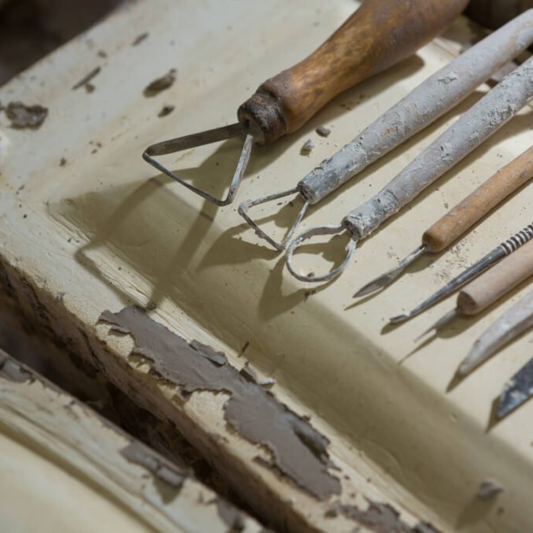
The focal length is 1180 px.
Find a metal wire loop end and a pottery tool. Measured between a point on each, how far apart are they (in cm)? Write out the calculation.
Metal wire loop end: pixel (200, 142), depth: about 54.4 cm
Pottery tool: pixel (508, 180), depth: about 52.2 cm
Offset in the image plane: about 14.0 cm
Depth offset = 54.4 - 52.2 = 2.2 cm
Total distance = sqrt(offset in the image plane^2 + depth offset^2) = sqrt(14.0^2 + 2.2^2) = 14.2 cm
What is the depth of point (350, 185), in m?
0.542
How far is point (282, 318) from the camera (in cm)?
51.2
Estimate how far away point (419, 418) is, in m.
0.481
